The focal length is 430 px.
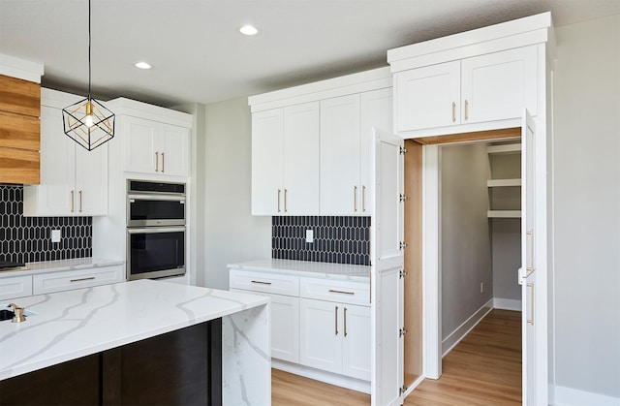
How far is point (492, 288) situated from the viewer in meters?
5.95

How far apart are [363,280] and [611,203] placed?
173cm

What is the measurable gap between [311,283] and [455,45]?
80.6 inches

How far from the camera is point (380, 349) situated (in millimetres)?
2740

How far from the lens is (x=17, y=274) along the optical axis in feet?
11.1

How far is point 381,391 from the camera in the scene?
8.98 feet

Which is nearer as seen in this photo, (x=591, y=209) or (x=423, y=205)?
(x=591, y=209)

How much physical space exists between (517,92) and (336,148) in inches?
58.5

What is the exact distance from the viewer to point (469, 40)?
107 inches

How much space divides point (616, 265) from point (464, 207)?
6.40 feet

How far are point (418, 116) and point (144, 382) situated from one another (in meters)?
2.27

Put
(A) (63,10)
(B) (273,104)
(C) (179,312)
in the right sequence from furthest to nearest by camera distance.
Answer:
(B) (273,104) > (A) (63,10) > (C) (179,312)

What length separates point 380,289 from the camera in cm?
276

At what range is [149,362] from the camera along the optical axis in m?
2.05

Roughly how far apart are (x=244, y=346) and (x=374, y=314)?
815mm

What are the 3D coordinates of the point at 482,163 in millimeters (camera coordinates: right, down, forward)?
(2183, -501, 5430)

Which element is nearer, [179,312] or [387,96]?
[179,312]

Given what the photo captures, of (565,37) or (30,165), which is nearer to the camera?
(565,37)

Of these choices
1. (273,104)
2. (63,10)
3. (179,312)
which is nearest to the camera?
(179,312)

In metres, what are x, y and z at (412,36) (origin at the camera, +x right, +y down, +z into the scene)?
(0.74, -1.21, 3.12)

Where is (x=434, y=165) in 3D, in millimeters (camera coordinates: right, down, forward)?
(999, -303, 3451)

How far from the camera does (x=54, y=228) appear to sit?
422cm

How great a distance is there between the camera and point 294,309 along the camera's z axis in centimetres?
361
